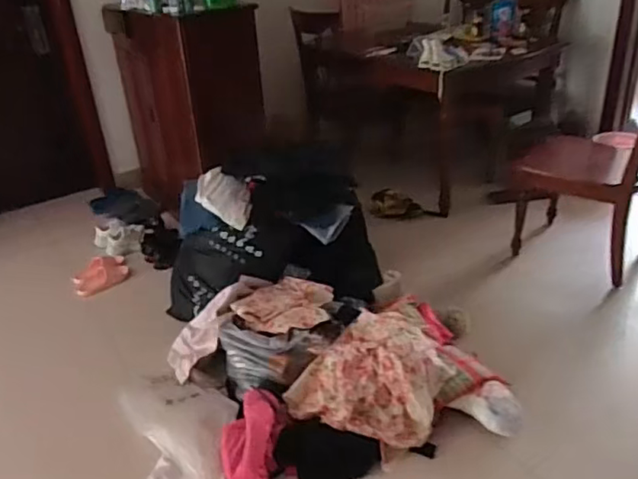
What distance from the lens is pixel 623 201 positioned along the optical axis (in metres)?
2.254

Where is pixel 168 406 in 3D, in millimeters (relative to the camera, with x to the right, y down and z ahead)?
(-510, 562, 1964)

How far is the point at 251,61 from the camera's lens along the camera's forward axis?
2.595 meters

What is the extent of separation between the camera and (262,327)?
2.027 m

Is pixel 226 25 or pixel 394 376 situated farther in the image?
pixel 226 25

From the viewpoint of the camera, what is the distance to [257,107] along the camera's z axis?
105.16 inches

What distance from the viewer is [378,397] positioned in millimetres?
1772

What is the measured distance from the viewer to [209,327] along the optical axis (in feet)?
6.960

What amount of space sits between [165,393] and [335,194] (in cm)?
93.9

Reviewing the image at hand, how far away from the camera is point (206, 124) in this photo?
2.667m

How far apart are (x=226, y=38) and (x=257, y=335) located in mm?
1369

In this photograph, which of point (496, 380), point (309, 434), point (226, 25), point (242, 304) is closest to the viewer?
point (309, 434)

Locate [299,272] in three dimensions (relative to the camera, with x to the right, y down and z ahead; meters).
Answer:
(-0.076, 0.126, 2.243)

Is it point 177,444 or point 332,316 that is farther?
point 332,316

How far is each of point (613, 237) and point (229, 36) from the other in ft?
5.776

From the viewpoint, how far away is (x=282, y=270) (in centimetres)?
223.3

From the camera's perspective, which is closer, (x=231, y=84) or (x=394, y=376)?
(x=394, y=376)

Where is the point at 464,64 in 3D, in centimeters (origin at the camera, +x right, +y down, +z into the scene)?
(66.6, -80.3, 275.0)

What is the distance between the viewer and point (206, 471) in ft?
5.606

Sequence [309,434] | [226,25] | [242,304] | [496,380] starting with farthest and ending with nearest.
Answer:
[226,25]
[242,304]
[496,380]
[309,434]

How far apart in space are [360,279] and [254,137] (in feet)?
2.825

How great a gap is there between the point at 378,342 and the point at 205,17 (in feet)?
5.218

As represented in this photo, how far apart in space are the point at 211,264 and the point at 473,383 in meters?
1.064
